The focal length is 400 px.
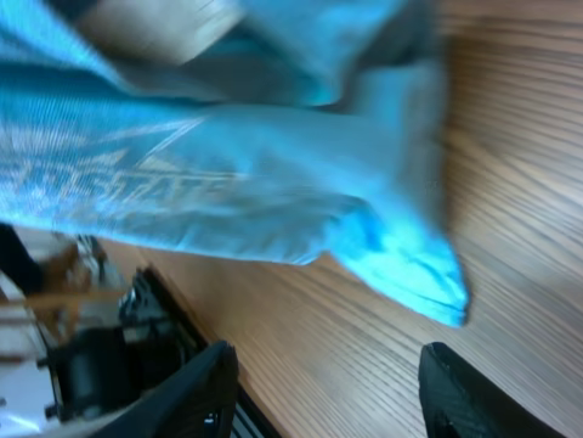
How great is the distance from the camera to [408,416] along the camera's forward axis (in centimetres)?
34.3

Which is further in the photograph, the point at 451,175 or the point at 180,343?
the point at 180,343

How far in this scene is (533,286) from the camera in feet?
0.919

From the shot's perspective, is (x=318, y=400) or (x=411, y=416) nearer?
(x=411, y=416)

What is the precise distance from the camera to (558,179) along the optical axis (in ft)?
0.890

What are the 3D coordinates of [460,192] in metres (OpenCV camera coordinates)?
(0.142, -0.022, 0.318)

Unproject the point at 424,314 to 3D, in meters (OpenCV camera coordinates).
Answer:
(0.116, 0.083, 0.333)

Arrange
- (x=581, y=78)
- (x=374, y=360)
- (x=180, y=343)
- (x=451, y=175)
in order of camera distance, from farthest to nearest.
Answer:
(x=180, y=343) → (x=374, y=360) → (x=451, y=175) → (x=581, y=78)

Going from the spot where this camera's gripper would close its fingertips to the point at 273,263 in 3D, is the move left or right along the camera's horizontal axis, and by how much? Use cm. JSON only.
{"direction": "left", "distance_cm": 2.7}

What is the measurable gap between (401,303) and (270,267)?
0.166m

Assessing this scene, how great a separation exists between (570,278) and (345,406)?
9.39 inches

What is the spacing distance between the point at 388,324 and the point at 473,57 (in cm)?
24.4

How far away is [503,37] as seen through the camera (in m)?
0.299

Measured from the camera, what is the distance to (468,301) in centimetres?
31.2

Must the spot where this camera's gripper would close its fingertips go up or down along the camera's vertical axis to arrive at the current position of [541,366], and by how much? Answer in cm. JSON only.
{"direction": "down", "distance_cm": 7.5}

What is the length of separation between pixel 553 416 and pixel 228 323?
355mm

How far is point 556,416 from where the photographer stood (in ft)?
0.878

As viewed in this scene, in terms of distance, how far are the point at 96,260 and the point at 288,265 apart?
2090 millimetres

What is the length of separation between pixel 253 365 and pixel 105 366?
156 millimetres

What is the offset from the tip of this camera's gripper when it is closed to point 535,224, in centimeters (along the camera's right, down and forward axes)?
(17.5, -3.0, 18.6)

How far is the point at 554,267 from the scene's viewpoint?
0.891 ft

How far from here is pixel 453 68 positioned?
325 mm

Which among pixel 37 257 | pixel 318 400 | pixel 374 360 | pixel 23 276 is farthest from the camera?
pixel 37 257

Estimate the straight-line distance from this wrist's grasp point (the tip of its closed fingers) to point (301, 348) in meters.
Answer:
0.346

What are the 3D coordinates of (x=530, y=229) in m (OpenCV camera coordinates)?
(0.181, 0.008, 0.283)

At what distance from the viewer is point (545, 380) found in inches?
10.75

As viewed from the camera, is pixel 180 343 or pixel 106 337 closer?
pixel 106 337
